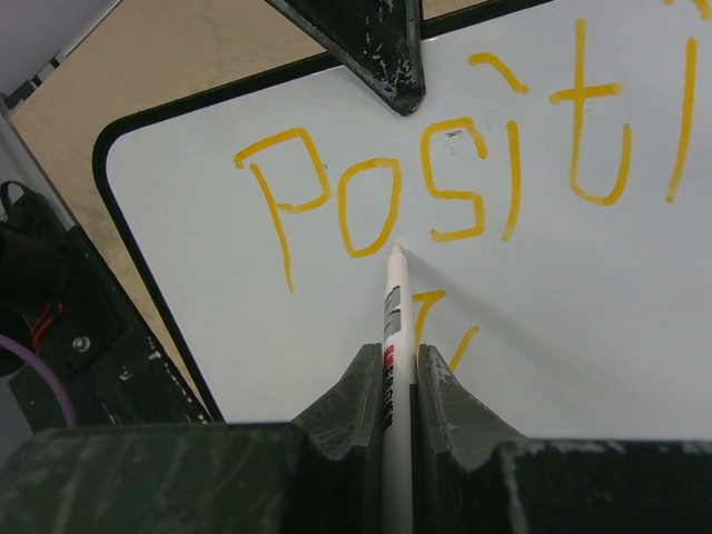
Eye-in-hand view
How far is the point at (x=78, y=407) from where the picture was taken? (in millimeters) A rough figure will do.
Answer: 431
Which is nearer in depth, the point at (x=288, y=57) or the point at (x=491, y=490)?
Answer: point at (x=491, y=490)
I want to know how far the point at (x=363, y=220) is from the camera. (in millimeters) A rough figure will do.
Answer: 202
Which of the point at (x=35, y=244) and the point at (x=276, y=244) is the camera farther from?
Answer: point at (x=35, y=244)
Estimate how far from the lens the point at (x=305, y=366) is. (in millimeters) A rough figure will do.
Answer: 235
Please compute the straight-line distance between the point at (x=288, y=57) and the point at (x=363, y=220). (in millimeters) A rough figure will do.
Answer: 318
